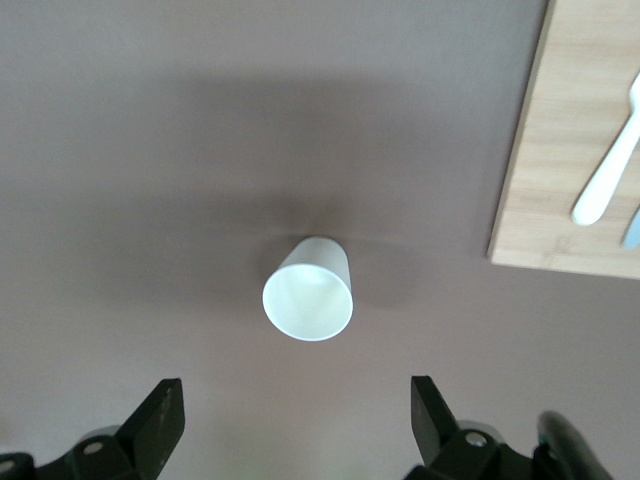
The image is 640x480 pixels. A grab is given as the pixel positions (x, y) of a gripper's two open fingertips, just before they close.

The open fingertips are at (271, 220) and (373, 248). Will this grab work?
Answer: No

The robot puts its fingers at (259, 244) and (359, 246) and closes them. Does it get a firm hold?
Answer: No

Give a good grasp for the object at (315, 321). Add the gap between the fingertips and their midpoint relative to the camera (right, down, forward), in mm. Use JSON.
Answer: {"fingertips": [[264, 272], [359, 301]], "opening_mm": 90, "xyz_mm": [-9, 41, 352]}

